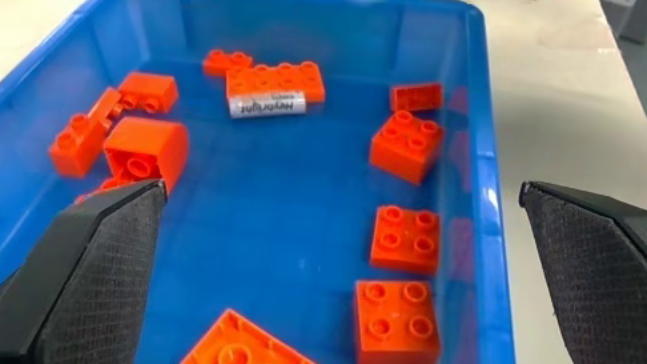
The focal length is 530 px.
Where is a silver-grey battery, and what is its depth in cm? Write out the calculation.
Location: (286, 103)
Edge pixels: (229, 107), (305, 102)
Size in pixels = sqrt((305 - 229)**2 + (107 - 102)**2) = 76 px
Actual size ~ 4.4 cm
Distance from the camera = focal length * actual size / size in pixels = 530 * 4.4 / 76 = 30.7 cm
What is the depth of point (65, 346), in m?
0.061
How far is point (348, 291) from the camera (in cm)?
22.5
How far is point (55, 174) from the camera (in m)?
0.275
